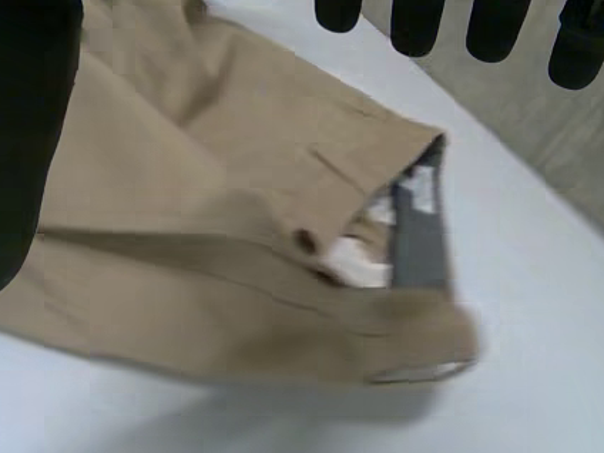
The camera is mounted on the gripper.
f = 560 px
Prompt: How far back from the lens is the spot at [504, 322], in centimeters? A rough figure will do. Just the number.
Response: 42

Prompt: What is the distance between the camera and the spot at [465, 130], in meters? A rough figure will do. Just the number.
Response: 0.67

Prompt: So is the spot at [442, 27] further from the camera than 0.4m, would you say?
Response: Yes

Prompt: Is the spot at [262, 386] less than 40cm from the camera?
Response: Yes

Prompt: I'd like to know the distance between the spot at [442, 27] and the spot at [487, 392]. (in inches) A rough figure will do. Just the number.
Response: 21

